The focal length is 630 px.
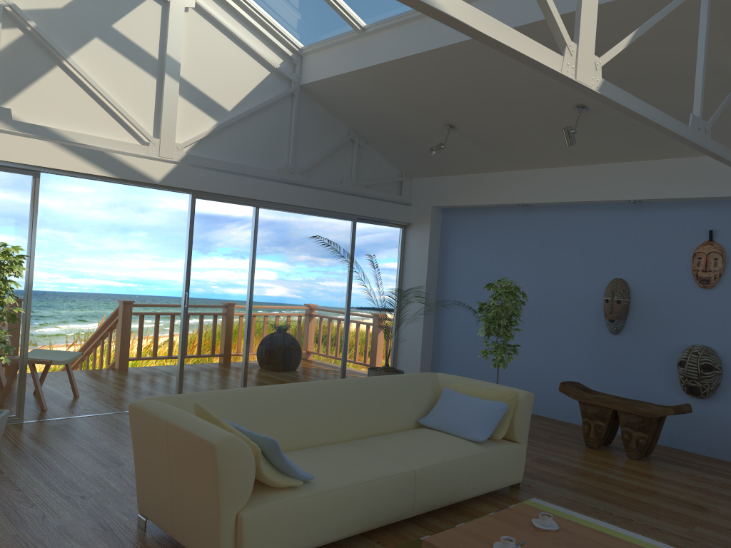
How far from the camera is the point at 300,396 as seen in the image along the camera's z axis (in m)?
3.76

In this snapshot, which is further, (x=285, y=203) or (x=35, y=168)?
(x=285, y=203)

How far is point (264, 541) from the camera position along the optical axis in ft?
8.95

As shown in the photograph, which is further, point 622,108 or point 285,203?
point 285,203

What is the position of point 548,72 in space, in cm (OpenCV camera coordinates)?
(74, -82, 256)

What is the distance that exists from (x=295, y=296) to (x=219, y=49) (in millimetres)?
2549

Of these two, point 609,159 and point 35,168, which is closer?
point 35,168

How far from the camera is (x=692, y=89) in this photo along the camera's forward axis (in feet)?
15.3

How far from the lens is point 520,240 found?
688cm

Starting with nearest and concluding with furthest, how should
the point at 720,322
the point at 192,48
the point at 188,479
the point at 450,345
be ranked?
the point at 188,479, the point at 720,322, the point at 192,48, the point at 450,345

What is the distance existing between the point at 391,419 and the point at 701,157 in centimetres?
353

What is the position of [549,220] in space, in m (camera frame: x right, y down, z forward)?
(1.93, -0.56, 6.63)

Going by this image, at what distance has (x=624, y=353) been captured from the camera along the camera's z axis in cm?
598

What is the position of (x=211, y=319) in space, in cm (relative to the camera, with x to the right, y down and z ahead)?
(-147, 43, 603)

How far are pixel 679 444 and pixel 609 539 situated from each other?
3.13 metres

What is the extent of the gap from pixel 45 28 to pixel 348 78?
8.60ft

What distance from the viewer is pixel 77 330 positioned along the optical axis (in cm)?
1143

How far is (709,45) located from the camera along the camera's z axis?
4.21m

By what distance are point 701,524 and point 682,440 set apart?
1944 millimetres

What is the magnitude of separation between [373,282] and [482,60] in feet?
10.3

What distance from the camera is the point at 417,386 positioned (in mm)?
4459

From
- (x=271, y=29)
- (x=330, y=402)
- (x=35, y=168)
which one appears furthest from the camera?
(x=271, y=29)

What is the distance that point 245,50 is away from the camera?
617 centimetres
